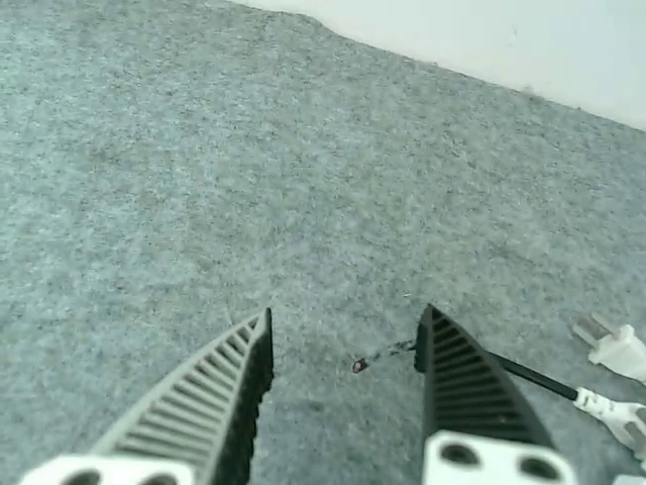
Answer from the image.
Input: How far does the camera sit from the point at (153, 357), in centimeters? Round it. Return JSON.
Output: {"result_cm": 19}
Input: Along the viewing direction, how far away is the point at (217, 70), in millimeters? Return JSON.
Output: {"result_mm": 312}
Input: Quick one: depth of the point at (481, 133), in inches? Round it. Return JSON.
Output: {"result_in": 13}
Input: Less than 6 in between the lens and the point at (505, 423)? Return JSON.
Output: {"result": true}
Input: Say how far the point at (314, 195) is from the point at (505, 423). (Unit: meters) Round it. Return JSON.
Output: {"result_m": 0.19}
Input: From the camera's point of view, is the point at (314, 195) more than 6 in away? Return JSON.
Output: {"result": true}
